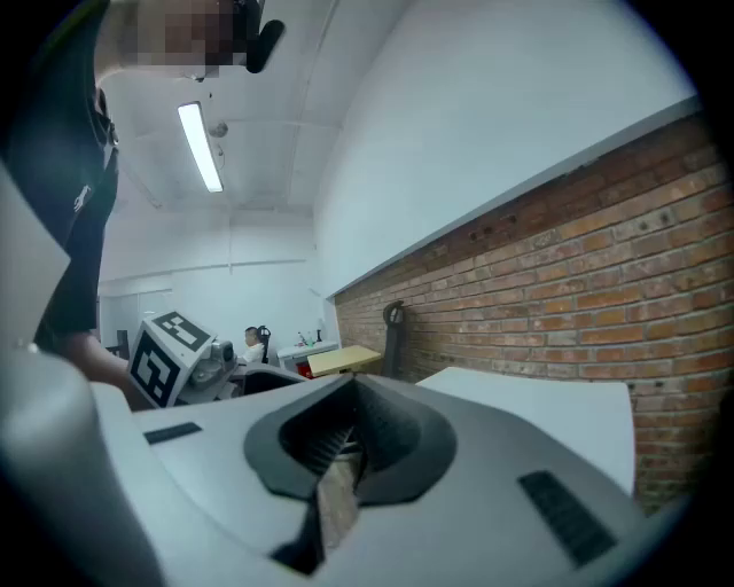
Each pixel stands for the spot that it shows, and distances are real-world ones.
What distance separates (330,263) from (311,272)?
0.668m

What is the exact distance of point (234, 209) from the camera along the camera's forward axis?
2335 millimetres

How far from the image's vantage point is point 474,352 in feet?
2.367

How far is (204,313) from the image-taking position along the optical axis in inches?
74.87

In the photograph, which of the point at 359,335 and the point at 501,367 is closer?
the point at 501,367

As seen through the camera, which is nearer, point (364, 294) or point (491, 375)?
point (491, 375)

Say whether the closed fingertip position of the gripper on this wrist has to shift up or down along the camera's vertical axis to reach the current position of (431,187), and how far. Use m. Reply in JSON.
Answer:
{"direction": "up", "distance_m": 0.530}

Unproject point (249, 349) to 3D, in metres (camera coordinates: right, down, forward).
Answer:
(-1.320, 0.654, 1.720)

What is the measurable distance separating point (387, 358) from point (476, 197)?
35.81 inches

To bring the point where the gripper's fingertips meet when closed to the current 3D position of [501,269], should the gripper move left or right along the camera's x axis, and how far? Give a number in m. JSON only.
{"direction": "right", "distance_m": 0.558}

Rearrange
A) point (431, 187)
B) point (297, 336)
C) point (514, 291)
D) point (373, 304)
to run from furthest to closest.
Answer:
point (297, 336), point (373, 304), point (431, 187), point (514, 291)

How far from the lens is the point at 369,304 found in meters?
1.624

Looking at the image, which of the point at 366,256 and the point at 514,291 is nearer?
the point at 514,291

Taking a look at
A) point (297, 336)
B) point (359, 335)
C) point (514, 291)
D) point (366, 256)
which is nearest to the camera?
point (514, 291)

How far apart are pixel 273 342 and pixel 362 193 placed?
214.5 cm

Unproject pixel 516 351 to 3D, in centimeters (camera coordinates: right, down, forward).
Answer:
(60.4, 23.7, 54.2)

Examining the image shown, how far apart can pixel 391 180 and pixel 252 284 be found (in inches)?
89.95

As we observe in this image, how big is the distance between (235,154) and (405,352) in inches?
112.11

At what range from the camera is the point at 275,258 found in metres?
2.470

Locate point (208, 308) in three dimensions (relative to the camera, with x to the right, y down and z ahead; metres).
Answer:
(-2.189, 0.237, 1.933)

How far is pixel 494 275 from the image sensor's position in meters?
0.622

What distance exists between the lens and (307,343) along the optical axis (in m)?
2.178

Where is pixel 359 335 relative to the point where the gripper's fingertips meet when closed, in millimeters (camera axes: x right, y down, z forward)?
(-54, 429, 1786)

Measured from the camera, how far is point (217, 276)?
2.065 m

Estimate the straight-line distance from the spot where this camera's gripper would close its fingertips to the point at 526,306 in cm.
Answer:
73.2

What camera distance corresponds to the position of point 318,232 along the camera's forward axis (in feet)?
8.597

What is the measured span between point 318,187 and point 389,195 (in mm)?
1991
